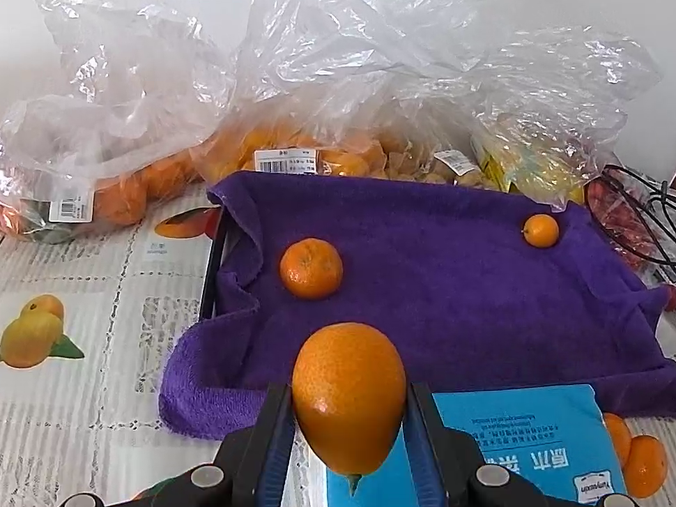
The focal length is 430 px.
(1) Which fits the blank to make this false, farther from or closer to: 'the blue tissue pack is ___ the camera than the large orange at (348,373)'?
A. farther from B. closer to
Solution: B. closer to
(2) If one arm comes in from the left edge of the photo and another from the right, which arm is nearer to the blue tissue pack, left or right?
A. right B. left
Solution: A. right
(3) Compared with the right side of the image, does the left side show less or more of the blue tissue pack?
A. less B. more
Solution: A. less
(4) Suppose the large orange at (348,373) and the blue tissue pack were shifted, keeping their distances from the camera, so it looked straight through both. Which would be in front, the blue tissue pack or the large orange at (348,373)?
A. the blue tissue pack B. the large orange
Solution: B. the large orange
